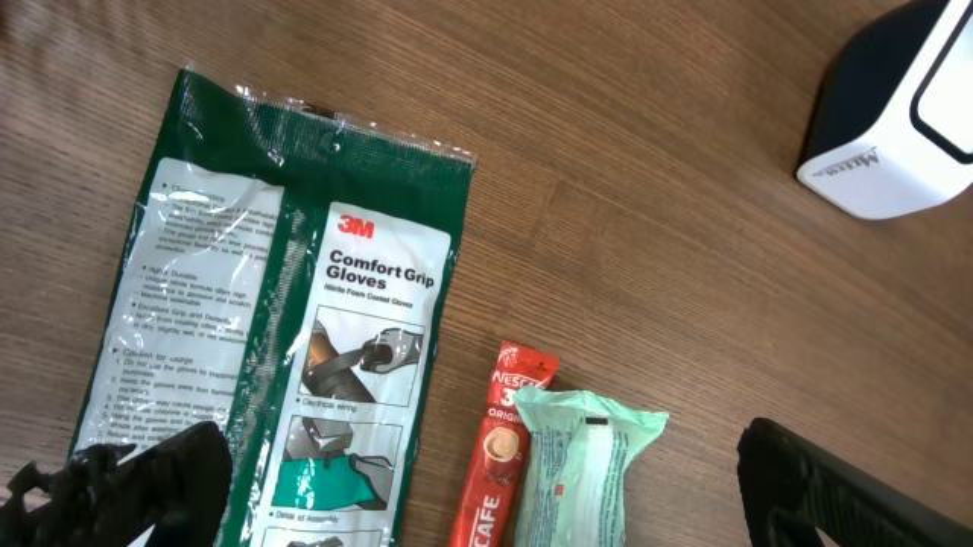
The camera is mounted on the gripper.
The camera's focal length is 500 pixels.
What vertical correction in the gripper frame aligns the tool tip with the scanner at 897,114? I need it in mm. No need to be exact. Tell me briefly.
The gripper should go 32 millimetres up.

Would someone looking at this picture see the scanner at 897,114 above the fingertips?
Yes.

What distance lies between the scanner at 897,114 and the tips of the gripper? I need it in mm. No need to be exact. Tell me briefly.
About 325 millimetres.

